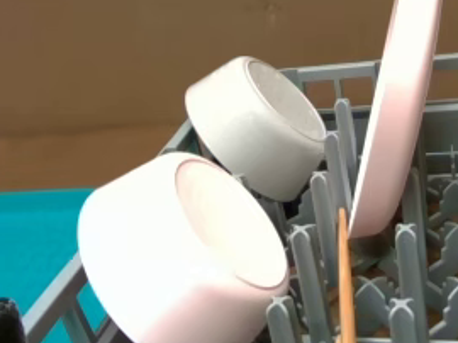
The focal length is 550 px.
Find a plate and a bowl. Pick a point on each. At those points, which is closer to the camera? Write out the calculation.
Plate: at (397, 80), depth ~ 27.2 cm
Bowl: at (185, 262), depth ~ 24.5 cm
Compare the depths: 24.5 < 27.2
Answer: bowl
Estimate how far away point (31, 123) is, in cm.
74.3
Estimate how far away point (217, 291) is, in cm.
24.6
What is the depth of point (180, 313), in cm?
24.3
